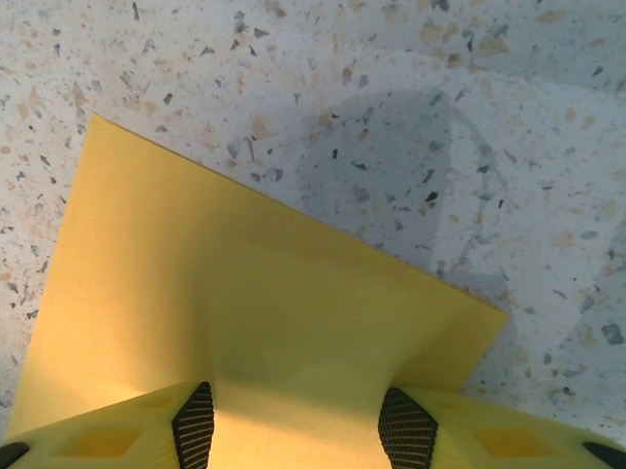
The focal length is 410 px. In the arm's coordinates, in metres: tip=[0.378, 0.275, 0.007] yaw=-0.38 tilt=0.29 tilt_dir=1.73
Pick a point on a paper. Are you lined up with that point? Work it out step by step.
Paper: at (243, 300)
Spot straight below the gripper: (303, 400)
Gap right in the image ≈ -0.013 m
Gap up in the image ≈ 0.025 m
Image right, in the arm's axes = (cos(yaw), sin(yaw)) = (cos(-0.38), sin(-0.38)) = (0.929, -0.371)
Image up, in the arm's axes = (-sin(yaw), cos(yaw)) = (0.371, 0.929)
Move = gap right × image right + gap up × image up = -0.013 × (0.929, -0.371) + 0.025 × (0.371, 0.929) = (-0.003, 0.028) m
Target = tip + move = (0.378, 0.275) + (-0.003, 0.028) = (0.375, 0.303) m
Distance to move = √((-0.003)² + 0.028²) = 0.028 m
Lined up (within 0.02 m)? 0.028 ≥ 0.02, so no
